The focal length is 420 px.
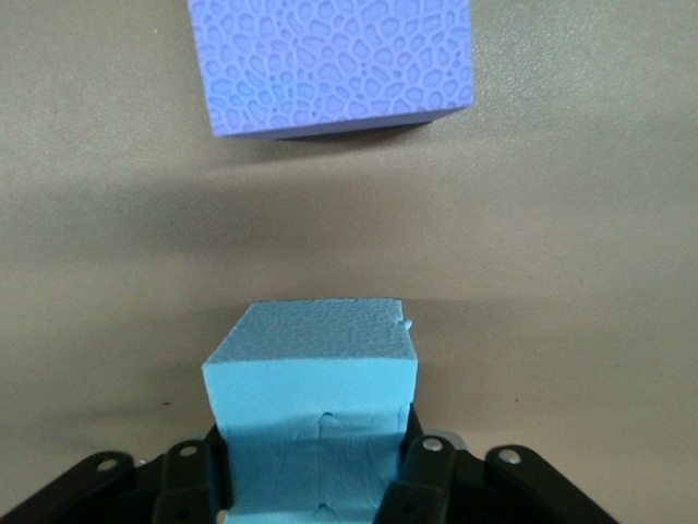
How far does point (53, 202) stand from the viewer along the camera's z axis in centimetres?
16.1

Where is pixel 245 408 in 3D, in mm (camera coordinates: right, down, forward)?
(-29, 39, 113)

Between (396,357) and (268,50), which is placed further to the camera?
(396,357)

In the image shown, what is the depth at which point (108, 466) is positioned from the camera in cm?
10.9

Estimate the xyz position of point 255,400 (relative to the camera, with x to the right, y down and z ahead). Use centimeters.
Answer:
(-2.6, 3.6, 11.2)

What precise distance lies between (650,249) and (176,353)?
0.192 metres

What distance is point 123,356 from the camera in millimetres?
177

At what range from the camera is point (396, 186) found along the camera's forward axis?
0.506 ft

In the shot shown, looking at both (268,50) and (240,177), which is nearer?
(268,50)

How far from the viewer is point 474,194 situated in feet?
0.506

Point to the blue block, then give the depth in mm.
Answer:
[313, 419], 114 mm

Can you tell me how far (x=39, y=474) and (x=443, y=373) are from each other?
19.2 cm

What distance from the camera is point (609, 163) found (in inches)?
5.89

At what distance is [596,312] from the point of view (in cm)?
16.5

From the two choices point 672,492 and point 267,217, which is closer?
point 267,217

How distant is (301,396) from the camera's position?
0.112 m

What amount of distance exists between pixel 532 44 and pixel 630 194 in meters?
0.065

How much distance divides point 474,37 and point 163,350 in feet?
0.553
